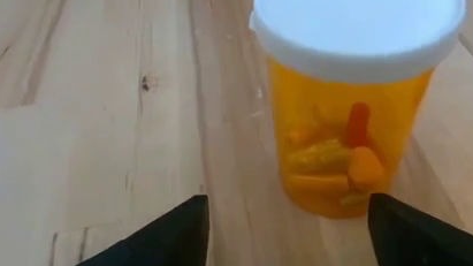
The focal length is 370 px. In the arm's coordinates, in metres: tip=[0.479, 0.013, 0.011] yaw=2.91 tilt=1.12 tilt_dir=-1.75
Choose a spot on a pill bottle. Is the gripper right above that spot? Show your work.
Pill bottle: at (359, 15)
Going straight down, the gripper lands at: (292, 211)
Offset right in the picture ≈ 0.017 m
Offset up in the picture ≈ 0.006 m
Picture right, in the arm's axes = (cos(yaw), sin(yaw)) = (cos(2.91), sin(2.91)) = (-0.973, 0.230)
Picture up, in the arm's axes = (-sin(yaw), cos(yaw)) = (-0.230, -0.973)
Move = offset right × picture right + offset up × picture up = 0.017 × (-0.973, 0.230) + 0.006 × (-0.230, -0.973) = (-0.018, -0.002) m
New position = tip + move = (0.479, 0.013) + (-0.018, -0.002) = (0.461, 0.011) m
Length of the move = √((-0.018)² + (-0.002)²) = 0.018 m
Lined up (within 0.02 m)? 0.018 < 0.02, so yes
